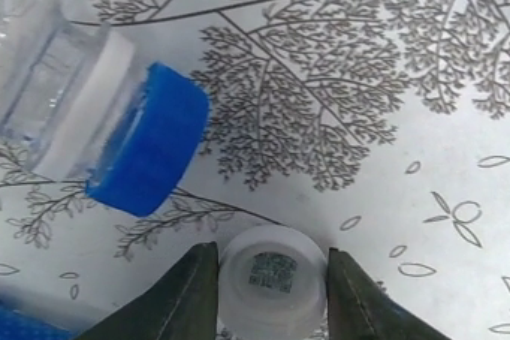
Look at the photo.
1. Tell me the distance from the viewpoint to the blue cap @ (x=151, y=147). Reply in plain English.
107 mm.
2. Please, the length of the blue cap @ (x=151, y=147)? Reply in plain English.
28 mm or so.
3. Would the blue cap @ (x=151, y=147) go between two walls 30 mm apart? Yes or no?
yes
